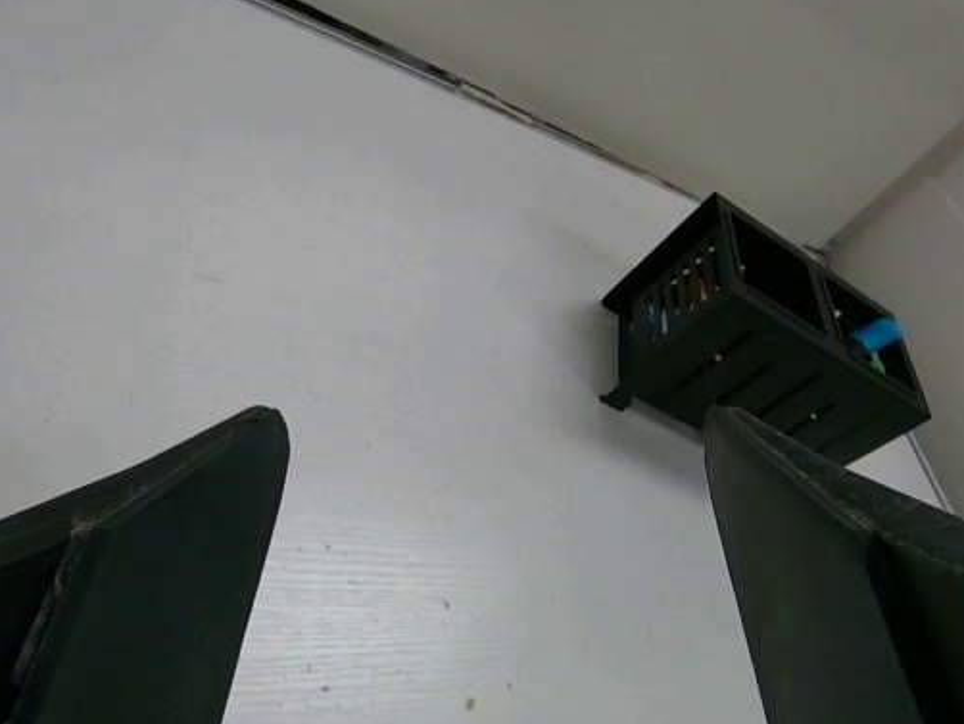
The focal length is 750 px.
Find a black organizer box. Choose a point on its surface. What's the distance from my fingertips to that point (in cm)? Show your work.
Where the fingertips would meet: at (492, 423), depth ≈ 14.9 cm
Black organizer box: at (732, 319), depth ≈ 46.4 cm
Forward = object depth - fingertip depth = 46.4 - 14.9 = 31.5 cm
Right of the fingertips ≈ 13.6 cm
Down from the fingertips ≈ -2.9 cm
Straight-line distance = √(forward² + right² + down²) = √(31.5² + 13.6² + (-2.9)²) = 34.4 cm
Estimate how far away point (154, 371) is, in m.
0.349
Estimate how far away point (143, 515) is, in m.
0.093
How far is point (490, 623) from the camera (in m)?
0.375
